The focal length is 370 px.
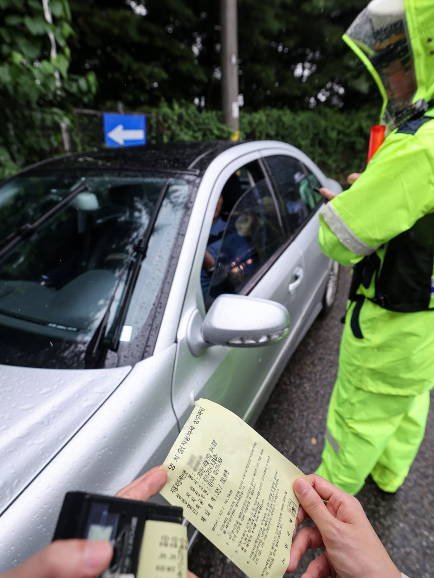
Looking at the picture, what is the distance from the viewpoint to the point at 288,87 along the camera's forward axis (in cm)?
1006

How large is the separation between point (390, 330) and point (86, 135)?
5.07 meters

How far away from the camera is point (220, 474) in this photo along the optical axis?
0.65 metres

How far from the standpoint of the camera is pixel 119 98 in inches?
318

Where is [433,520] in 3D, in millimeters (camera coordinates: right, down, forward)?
(1068, 1141, 1792)

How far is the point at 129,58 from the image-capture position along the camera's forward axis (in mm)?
7171

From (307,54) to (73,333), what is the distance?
11.6 meters

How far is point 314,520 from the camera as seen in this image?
73cm

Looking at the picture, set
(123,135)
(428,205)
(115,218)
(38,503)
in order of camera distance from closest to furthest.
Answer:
(38,503), (428,205), (115,218), (123,135)

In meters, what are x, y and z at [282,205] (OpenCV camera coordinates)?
(0.42, -0.54, 2.34)

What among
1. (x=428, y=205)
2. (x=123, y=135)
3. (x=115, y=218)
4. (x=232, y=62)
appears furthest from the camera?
(x=232, y=62)

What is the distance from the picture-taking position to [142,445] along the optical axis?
1.07 meters

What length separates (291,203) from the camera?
2.51 m

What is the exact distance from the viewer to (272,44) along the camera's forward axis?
9617mm

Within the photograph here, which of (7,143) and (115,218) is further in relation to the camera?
(7,143)

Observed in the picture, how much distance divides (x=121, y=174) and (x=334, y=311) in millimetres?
2731

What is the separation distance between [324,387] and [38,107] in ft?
9.31

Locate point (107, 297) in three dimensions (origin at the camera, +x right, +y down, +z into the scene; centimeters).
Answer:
(-39, 3, 133)

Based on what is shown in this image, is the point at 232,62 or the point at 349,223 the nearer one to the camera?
the point at 349,223

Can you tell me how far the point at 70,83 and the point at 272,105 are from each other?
31.3 ft

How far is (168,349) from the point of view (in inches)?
47.1

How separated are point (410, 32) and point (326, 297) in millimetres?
2324

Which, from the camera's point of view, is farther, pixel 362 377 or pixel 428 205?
pixel 362 377
